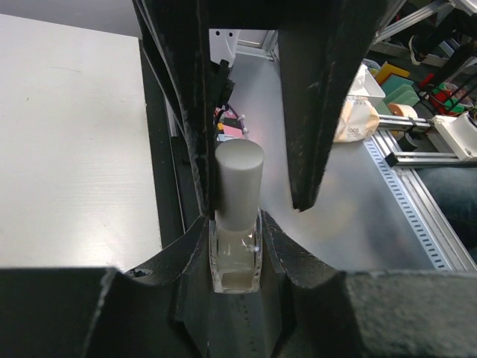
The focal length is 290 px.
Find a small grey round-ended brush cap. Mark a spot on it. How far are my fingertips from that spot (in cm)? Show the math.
Where the fingertips would meet: pixel (236, 217), depth: about 14.9 cm
Small grey round-ended brush cap: pixel (239, 156), depth: about 8.8 cm
Forward = object depth - fingertip depth = 8.8 - 14.9 = -6.1 cm
Right of the fingertips: about 0.2 cm
Down from the fingertips: about -2.5 cm
Total distance = sqrt(forward^2 + right^2 + down^2) = sqrt((-6.1)^2 + 0.2^2 + (-2.5)^2) = 6.6 cm
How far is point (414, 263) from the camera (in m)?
0.545
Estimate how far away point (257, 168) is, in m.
0.087
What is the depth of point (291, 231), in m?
0.490
